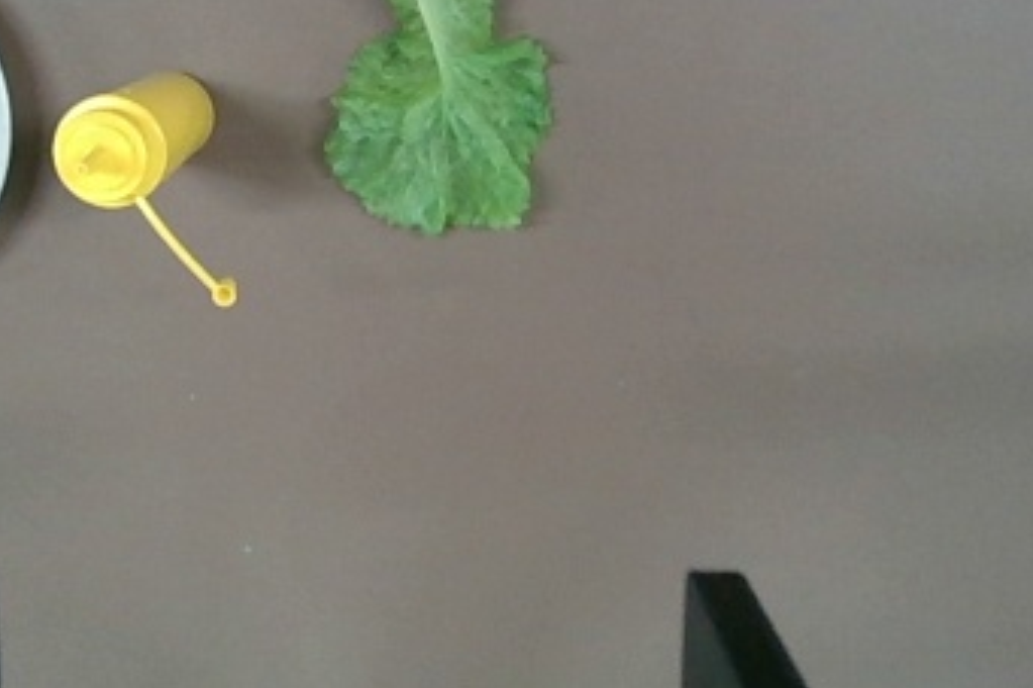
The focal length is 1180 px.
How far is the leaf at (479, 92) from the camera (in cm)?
61.6
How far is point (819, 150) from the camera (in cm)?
62.3
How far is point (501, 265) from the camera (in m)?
0.64
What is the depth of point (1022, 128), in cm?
61.9
